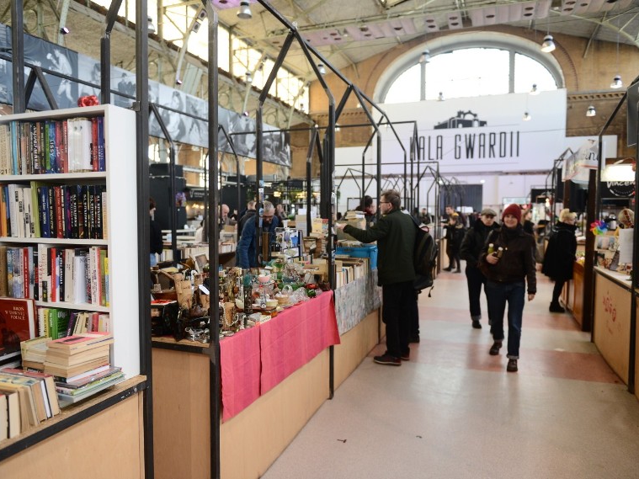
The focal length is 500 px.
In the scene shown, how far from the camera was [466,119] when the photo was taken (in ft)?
55.7

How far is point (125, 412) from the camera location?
191 centimetres

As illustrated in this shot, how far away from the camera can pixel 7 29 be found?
18.9 feet

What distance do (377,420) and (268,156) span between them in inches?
401

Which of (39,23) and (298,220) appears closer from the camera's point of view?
(298,220)

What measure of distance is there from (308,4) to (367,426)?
1392cm

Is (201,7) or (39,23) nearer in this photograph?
(39,23)

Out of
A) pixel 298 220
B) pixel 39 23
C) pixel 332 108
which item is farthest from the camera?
pixel 39 23

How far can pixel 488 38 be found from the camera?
20.6 metres

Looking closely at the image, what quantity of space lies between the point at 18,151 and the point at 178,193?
793 centimetres

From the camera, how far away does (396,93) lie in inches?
885

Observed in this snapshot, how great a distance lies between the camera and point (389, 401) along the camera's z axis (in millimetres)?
3888

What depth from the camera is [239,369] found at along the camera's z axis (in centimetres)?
254

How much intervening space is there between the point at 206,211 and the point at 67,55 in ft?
11.0

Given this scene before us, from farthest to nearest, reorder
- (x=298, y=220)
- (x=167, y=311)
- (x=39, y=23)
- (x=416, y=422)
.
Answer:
1. (x=39, y=23)
2. (x=298, y=220)
3. (x=416, y=422)
4. (x=167, y=311)

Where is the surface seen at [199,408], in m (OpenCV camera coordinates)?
(-0.58, 0.81, 2.38)

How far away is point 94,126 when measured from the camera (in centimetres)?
189

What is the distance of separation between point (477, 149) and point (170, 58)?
9.55m

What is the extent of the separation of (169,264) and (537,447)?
3.77 metres

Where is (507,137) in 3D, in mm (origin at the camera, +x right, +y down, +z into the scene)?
(5931, -3221, 15822)

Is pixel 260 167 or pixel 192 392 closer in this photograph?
pixel 192 392

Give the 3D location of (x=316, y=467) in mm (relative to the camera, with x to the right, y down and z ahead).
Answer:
(-20, 1313, 2871)

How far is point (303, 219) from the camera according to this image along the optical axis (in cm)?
635
